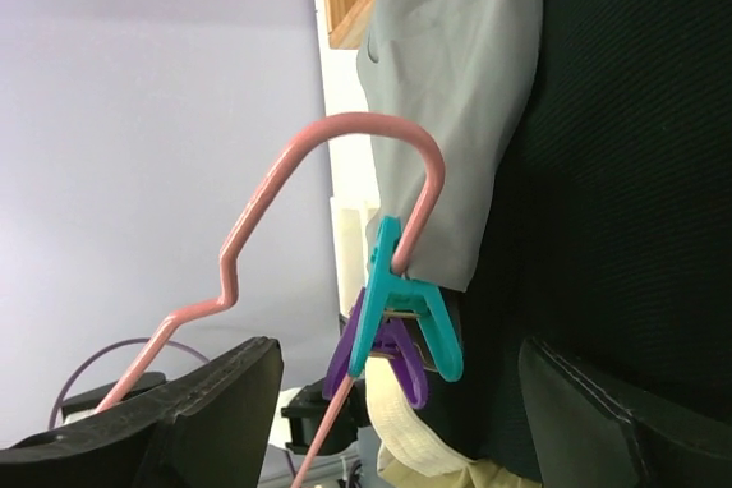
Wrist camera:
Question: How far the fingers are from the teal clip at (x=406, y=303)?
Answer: 1.8 cm.

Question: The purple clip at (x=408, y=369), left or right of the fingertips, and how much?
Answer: Maybe 0.5 cm to the right.

